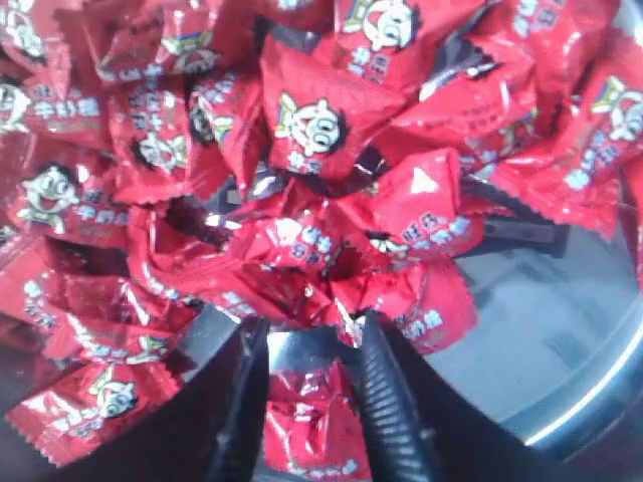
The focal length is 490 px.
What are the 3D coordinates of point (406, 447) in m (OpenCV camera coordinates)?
(0.013, 0.034, 0.074)

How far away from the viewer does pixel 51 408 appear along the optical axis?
0.470 ft

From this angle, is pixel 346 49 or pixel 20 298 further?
pixel 20 298

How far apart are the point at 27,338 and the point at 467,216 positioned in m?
0.135

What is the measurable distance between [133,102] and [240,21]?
0.033 metres

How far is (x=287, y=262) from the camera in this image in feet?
0.391

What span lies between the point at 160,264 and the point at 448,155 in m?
0.077

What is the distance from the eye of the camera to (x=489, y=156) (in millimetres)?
108

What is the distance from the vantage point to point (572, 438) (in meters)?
0.142

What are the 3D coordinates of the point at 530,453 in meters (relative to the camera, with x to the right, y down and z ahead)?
(0.028, 0.031, 0.067)

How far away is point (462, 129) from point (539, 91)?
1.8 centimetres

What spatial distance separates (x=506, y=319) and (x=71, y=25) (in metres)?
0.128

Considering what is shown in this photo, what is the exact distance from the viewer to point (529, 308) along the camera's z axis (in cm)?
13.7

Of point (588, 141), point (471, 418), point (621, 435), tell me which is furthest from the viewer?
point (621, 435)

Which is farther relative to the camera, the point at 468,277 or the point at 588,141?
the point at 468,277

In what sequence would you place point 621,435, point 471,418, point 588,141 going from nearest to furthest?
1. point 471,418
2. point 588,141
3. point 621,435

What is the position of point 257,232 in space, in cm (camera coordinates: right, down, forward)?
(-1.5, 0.3, 11.8)

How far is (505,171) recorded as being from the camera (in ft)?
0.365

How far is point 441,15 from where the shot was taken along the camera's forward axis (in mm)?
106

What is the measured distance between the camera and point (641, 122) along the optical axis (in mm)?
103

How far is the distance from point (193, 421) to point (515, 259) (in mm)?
96

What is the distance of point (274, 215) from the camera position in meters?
0.119

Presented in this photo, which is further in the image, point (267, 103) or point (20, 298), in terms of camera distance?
point (20, 298)
